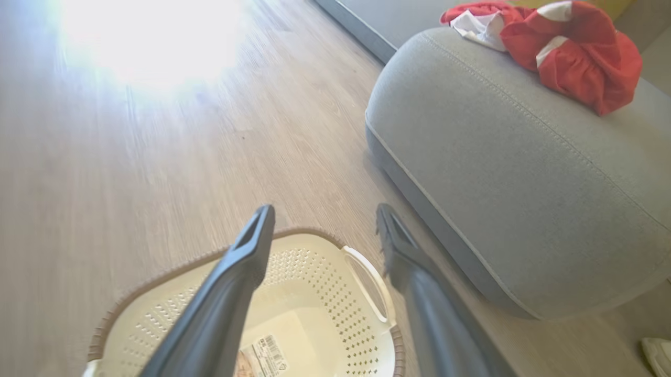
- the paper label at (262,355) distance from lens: 370 mm.
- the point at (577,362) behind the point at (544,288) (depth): 119 mm.
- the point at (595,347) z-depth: 529 mm.
